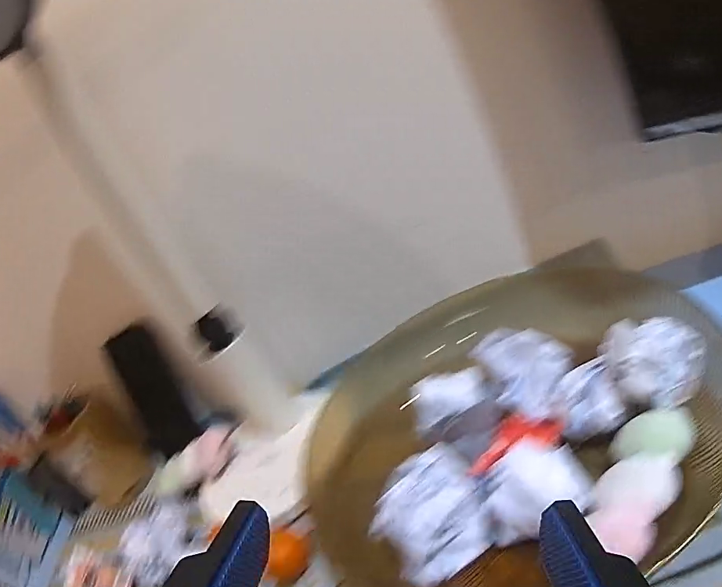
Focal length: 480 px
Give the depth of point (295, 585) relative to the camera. 29.1 cm.
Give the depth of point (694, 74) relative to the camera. 23.7 cm.
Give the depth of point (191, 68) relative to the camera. 36.1 cm.
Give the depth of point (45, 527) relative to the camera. 50.3 cm.
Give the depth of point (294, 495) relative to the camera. 34.7 cm.
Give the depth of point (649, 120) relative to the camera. 25.9 cm.
